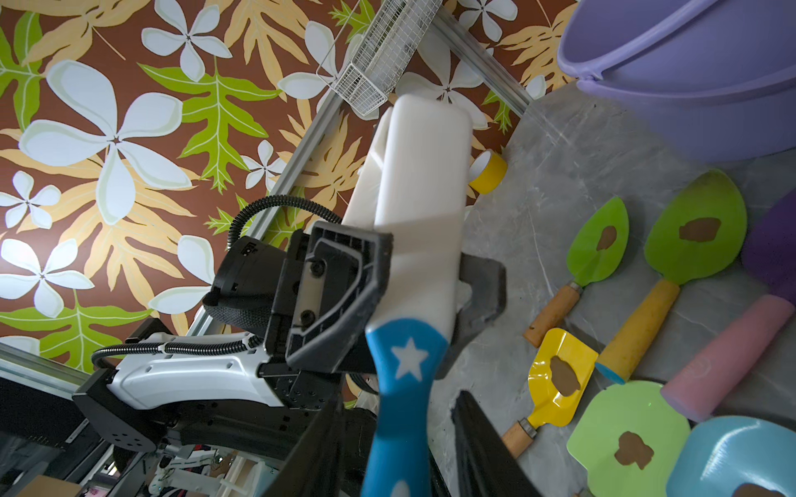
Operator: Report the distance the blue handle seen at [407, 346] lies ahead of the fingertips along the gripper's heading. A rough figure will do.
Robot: 1 centimetre
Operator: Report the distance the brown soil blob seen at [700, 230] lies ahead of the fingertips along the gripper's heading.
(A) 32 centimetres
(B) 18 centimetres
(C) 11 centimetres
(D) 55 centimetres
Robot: B
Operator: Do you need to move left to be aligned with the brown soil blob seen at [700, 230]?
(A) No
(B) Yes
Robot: A
